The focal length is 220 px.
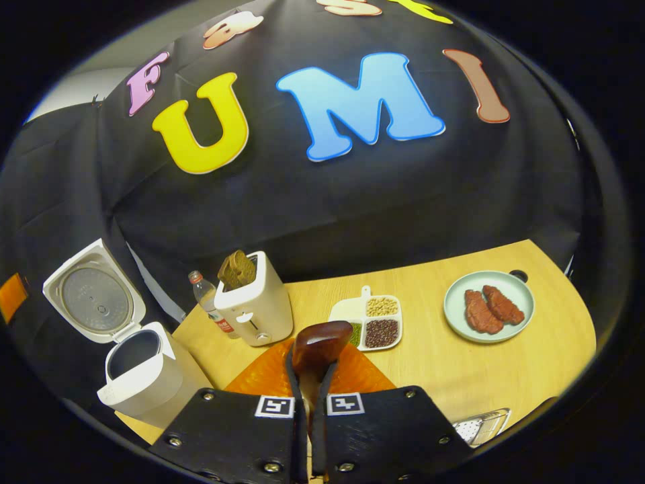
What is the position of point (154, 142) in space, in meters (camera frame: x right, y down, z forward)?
(-0.540, -0.376, 0.478)

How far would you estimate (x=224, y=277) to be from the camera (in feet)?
1.360

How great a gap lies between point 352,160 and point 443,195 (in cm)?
25.3

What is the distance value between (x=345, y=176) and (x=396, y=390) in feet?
1.645

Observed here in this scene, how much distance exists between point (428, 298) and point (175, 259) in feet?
2.554

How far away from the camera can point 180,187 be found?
55.0 centimetres

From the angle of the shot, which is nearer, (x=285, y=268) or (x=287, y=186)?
(x=287, y=186)

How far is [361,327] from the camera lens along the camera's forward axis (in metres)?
0.397

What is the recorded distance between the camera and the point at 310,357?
0.091 metres

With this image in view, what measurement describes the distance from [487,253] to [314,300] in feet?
1.625

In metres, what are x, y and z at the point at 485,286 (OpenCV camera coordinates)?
(0.339, 0.101, 0.346)

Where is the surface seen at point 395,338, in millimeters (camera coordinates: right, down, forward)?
(137, 199, 347)

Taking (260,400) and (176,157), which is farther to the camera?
(176,157)

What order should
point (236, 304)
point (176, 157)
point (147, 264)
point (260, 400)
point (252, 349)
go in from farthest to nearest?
point (147, 264), point (176, 157), point (252, 349), point (236, 304), point (260, 400)

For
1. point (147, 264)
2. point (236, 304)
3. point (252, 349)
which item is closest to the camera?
point (236, 304)

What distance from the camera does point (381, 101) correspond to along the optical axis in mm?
399

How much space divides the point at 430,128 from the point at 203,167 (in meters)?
0.612

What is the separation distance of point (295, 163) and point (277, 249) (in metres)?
0.277

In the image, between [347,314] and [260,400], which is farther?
[347,314]

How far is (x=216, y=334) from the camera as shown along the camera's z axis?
0.497 metres

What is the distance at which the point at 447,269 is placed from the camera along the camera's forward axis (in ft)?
1.559

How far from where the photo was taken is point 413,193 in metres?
0.494

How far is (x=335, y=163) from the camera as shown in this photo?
48.9 cm
